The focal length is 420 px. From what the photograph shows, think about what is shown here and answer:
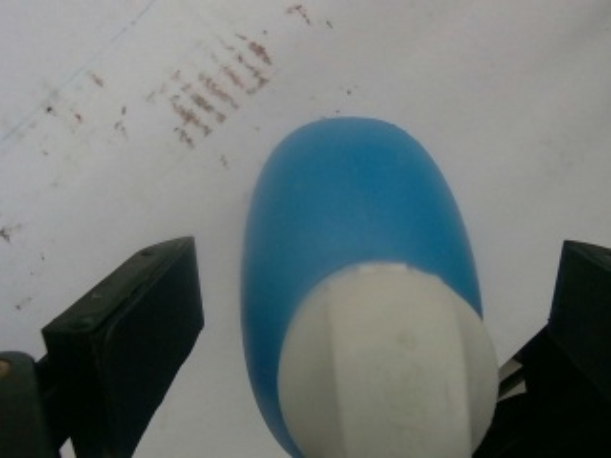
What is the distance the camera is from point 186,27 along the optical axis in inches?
9.60

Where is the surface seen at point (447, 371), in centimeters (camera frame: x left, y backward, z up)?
(-1.8, -5.2, -1.8)

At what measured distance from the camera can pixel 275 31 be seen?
0.243m

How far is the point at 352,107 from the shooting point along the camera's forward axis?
0.801 ft

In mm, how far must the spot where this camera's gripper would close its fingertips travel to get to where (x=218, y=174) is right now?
154

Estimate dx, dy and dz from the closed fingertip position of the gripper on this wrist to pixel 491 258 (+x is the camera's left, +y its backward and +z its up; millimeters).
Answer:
(-97, -133, -10)

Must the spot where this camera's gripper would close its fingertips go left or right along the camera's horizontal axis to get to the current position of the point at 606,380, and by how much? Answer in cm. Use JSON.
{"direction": "right", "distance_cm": 4.0}

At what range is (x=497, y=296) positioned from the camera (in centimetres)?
24.7

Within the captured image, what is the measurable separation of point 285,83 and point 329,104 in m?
0.028

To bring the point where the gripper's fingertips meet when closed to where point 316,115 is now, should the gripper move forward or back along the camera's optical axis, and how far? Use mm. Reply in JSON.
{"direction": "forward", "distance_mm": 131}

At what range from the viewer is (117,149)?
24.6cm

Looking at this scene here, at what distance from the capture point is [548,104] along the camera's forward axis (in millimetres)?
243

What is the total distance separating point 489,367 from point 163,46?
249mm

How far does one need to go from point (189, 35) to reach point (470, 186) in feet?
0.616

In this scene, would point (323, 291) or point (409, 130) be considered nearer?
point (323, 291)

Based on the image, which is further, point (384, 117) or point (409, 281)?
point (384, 117)

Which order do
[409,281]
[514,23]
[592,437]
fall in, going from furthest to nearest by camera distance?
1. [592,437]
2. [514,23]
3. [409,281]

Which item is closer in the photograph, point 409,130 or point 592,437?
point 409,130

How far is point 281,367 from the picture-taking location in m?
0.063

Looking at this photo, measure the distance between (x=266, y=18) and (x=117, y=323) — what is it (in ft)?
0.730

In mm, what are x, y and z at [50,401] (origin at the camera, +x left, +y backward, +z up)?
(37, -63, -25)

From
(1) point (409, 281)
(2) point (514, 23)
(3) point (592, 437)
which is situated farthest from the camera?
(3) point (592, 437)

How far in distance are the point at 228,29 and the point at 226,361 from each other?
0.195 meters

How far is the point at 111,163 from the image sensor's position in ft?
0.808

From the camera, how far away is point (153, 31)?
244 mm

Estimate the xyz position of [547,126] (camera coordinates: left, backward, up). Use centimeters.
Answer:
(-14.8, -24.3, 6.2)

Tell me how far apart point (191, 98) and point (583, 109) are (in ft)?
0.775
